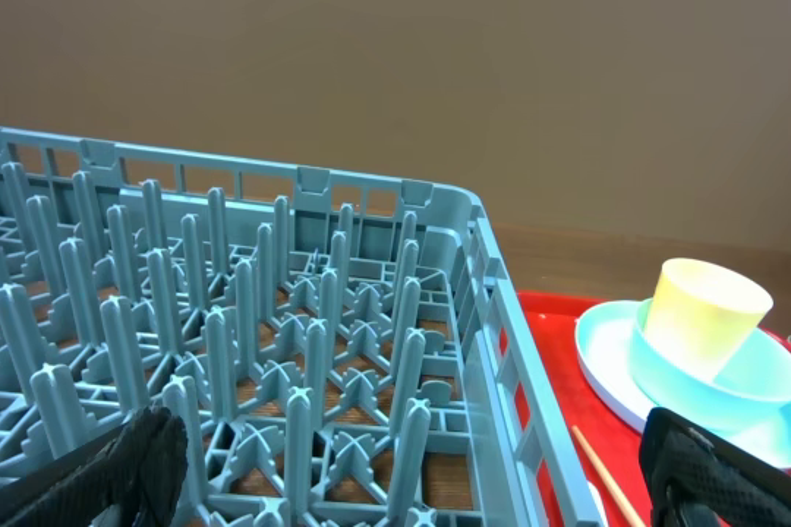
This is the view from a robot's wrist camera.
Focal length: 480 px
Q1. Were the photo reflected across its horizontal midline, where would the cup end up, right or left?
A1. Right

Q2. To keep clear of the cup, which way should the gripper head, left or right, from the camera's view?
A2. Left

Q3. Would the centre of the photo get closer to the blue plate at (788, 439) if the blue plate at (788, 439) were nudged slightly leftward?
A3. Yes

